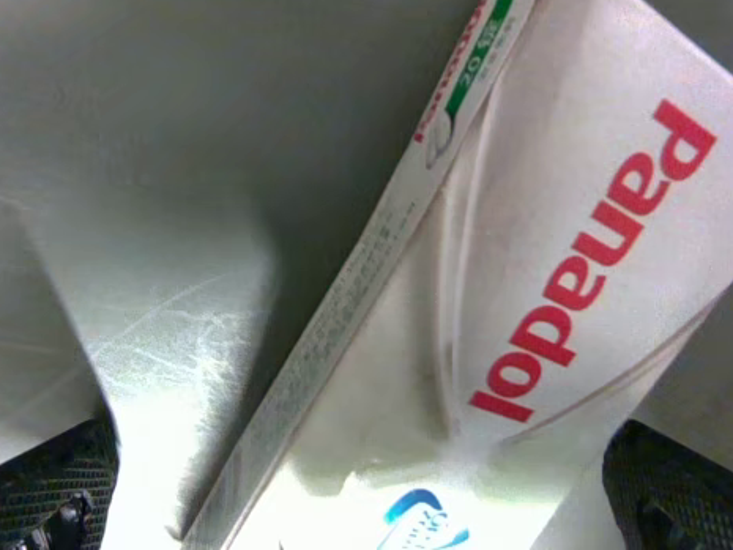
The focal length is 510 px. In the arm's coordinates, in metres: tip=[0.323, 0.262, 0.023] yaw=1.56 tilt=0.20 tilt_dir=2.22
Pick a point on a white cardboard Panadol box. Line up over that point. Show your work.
White cardboard Panadol box: pixel (601, 177)
Spot straight below the gripper: (350, 448)
Offset right in the image ~ 0.030 m
Offset up in the image ~ 0.053 m
Image right, in the arm's axes = (cos(yaw), sin(yaw)) = (cos(1.56), sin(1.56)) = (0.011, 1.000)
Image up, in the arm's axes = (-sin(yaw), cos(yaw)) = (-1.000, 0.011)
Move = offset right * image right + offset up * image up = 0.030 * (0.011, 1.000) + 0.053 * (-1.000, 0.011) = (-0.053, 0.031) m
New position = tip + move = (0.323, 0.262) + (-0.053, 0.031) = (0.270, 0.293) m
Length of the move = sqrt((-0.053)**2 + 0.031**2) = 0.061 m
Lined up before the move (within 0.02 m)? 0.061 >= 0.02, so no
